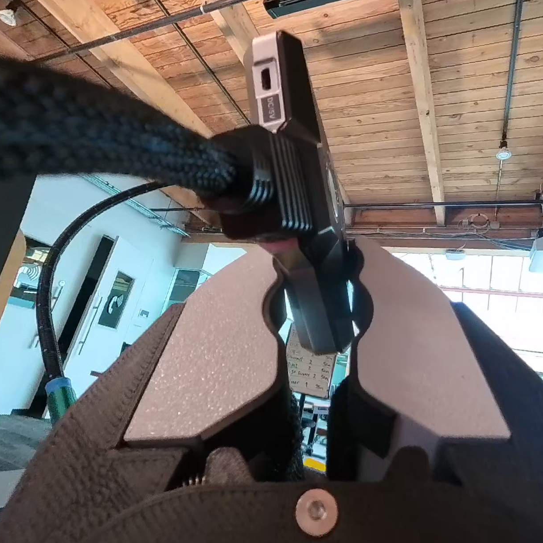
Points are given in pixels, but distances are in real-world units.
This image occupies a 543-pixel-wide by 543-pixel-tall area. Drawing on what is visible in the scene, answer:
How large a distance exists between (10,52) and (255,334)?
15.848 ft

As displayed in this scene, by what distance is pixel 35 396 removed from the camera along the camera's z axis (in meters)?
4.815

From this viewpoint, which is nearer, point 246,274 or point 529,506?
point 529,506

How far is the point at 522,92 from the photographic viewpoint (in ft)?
8.447

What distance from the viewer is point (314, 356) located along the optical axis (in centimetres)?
166.5

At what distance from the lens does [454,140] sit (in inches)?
128.86

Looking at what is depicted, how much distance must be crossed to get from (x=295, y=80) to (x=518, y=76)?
10.991 ft

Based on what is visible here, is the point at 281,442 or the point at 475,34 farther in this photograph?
the point at 475,34

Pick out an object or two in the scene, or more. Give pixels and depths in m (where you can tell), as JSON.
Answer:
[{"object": "thick black braided cable", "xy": [80, 136]}, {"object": "green collar", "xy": [56, 393], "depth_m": 0.164}, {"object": "dark grey HDMI switch", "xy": [291, 136]}]

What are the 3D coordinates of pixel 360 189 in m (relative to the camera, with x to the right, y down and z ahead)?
(1.180, -1.080, 4.515)

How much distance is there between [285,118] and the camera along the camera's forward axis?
104mm

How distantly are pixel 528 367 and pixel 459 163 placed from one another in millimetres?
4140

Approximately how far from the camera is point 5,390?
178.41 inches

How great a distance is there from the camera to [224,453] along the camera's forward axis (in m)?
0.062

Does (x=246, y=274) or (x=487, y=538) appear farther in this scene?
(x=246, y=274)

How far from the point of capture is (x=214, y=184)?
76mm

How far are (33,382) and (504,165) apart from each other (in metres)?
5.917

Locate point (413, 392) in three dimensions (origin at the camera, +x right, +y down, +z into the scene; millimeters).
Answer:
(28, 24, 67)
